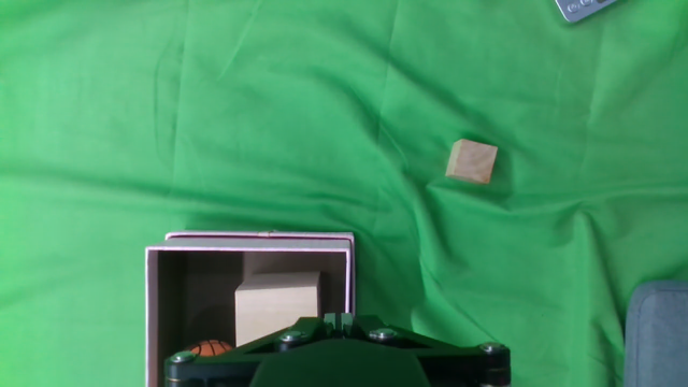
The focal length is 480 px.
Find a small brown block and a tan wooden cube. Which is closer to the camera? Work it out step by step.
Small brown block: pixel (474, 155), depth ≈ 39.9 cm
Tan wooden cube: pixel (275, 297), depth ≈ 35.9 cm
Depths: 35.9 < 39.9
Closer: tan wooden cube
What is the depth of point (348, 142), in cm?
42.4
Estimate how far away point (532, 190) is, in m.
0.424
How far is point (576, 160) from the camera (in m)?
0.425
